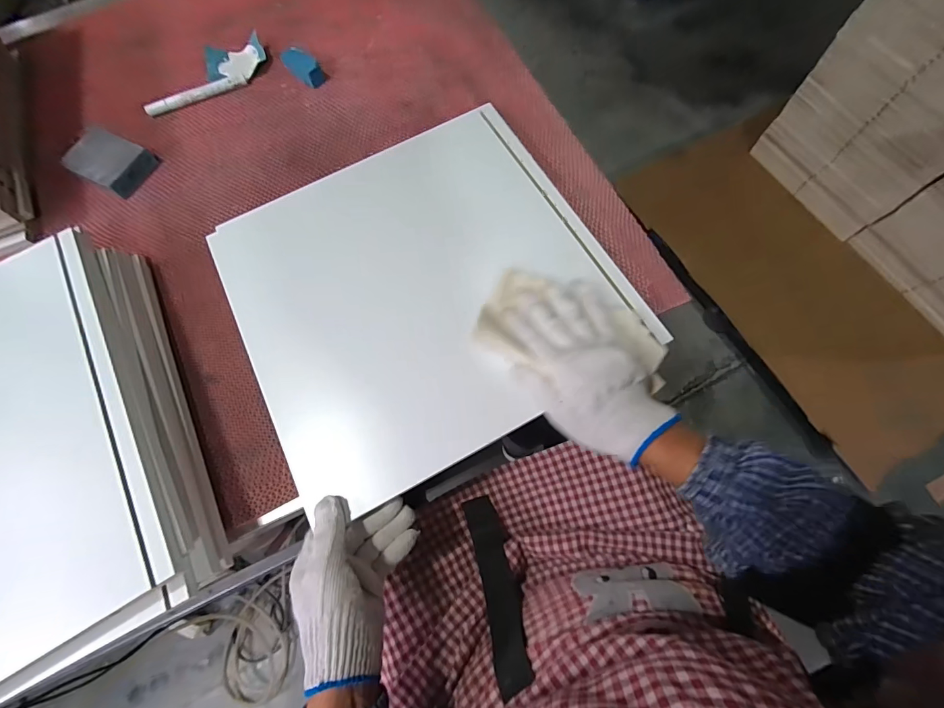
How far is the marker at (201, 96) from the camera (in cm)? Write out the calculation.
Edge pixels: (145, 113), (242, 80)
Physical size parallel to the image plane ≈ 15.1 cm
Size in the image = sqrt((242 - 145)^2 + (113 - 80)^2) = 102 px
Focal length ≈ 410 px
Depth = focal length * physical size / size in the image = 410 * 15.1 / 102 = 60.7 cm
